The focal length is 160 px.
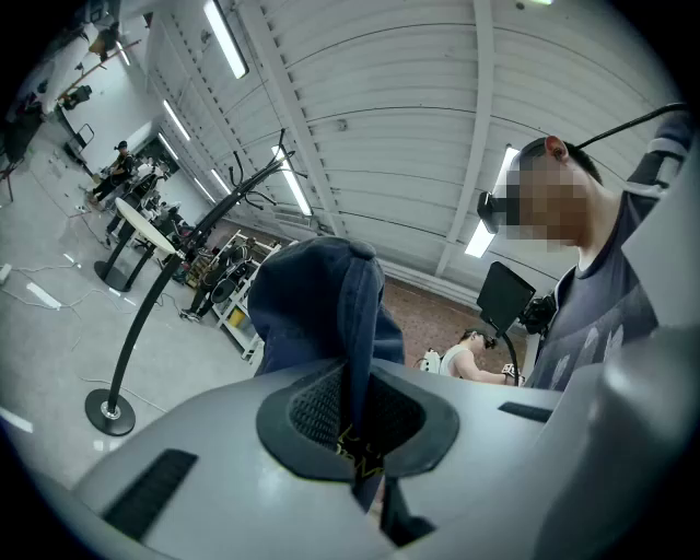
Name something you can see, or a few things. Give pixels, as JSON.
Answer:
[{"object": "cap", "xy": [318, 306]}]

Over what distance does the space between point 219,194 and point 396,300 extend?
6.373m

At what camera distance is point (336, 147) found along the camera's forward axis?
173.3 centimetres

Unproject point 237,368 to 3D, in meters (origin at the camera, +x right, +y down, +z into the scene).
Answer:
(-1.692, 1.361, 2.013)

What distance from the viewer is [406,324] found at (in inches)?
99.50

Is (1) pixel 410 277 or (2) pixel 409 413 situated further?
(1) pixel 410 277

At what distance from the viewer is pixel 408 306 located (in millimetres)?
2668

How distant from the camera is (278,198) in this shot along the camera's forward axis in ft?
11.130

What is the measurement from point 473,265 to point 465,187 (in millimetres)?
1351

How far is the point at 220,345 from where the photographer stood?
2.163m

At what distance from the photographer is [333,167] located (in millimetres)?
2043

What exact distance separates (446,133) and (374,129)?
0.716 metres

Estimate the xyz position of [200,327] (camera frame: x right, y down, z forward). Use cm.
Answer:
(-253.6, 85.1, 216.4)

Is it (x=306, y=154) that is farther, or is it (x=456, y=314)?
(x=456, y=314)

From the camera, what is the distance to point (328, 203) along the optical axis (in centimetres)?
253.6

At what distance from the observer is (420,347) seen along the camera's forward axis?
2306mm

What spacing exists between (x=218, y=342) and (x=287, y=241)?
9.470 ft

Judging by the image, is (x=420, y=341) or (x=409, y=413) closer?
(x=409, y=413)
